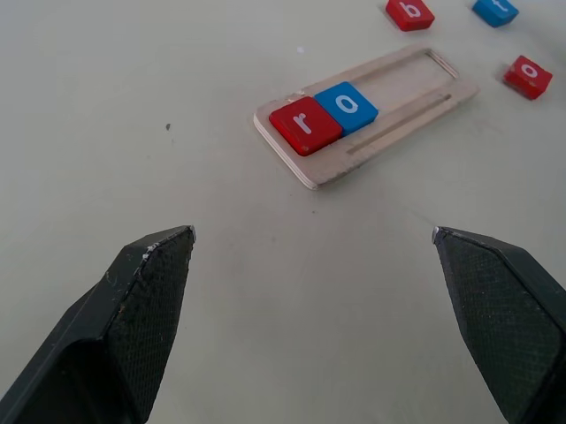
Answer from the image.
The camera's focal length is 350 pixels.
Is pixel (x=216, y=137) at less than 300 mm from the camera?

Yes

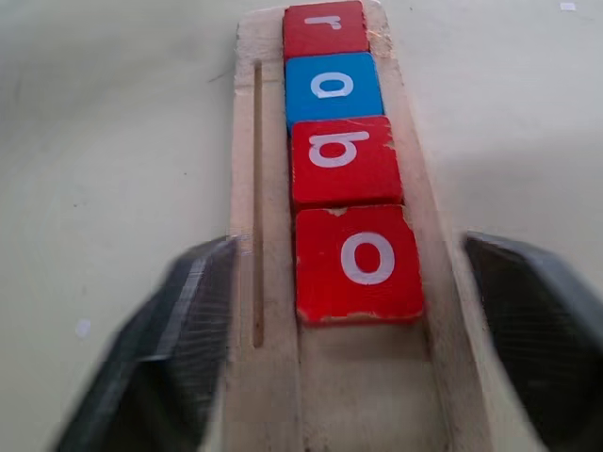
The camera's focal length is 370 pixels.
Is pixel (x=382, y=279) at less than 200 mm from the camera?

Yes

